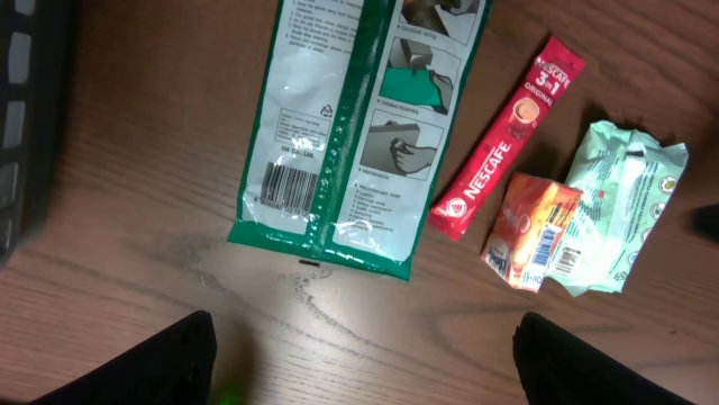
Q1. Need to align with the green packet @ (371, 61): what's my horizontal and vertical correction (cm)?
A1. 0.6 centimetres right and 5.0 centimetres up

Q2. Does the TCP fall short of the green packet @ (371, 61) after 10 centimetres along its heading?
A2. yes

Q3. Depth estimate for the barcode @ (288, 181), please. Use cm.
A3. 25.5 centimetres

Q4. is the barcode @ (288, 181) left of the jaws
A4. yes

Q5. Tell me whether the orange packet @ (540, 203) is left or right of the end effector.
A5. right

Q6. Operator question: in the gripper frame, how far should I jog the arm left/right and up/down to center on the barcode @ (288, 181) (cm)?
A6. 5.1 centimetres left and 2.6 centimetres down

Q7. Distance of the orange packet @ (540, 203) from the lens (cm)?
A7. 23.2 centimetres

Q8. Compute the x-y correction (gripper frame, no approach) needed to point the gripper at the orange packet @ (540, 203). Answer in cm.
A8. 11.4 centimetres right and 3.0 centimetres down

